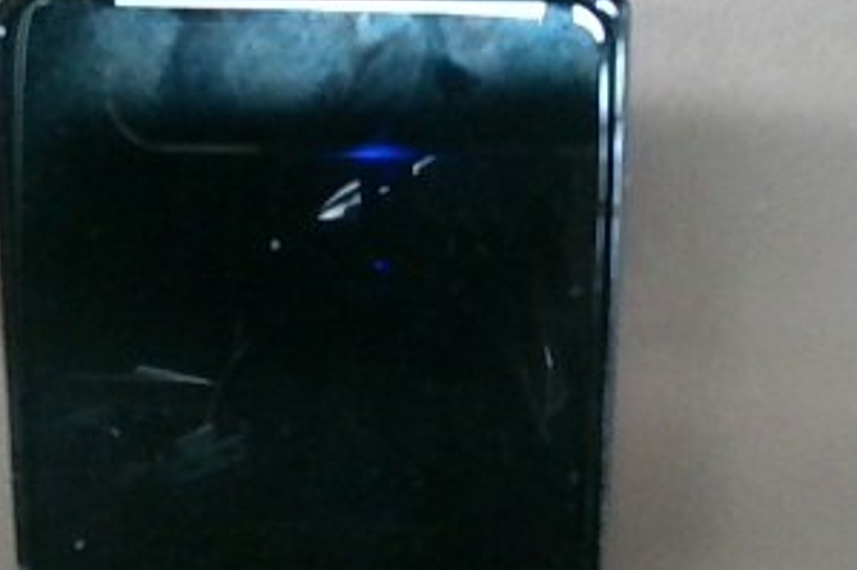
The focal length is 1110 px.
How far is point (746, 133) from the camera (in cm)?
13.5
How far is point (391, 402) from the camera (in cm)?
12.3
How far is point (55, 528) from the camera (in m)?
0.128
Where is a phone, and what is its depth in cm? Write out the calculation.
Pixel: (310, 213)
Opposite edges: (15, 471), (603, 471)
Size in pixels = 603 − 15 = 588 px
Real size ≈ 6.7 cm
Distance from the camera = focal length × real size ÷ size in pixels = 1110 × 6.7 ÷ 588 = 12.6 cm
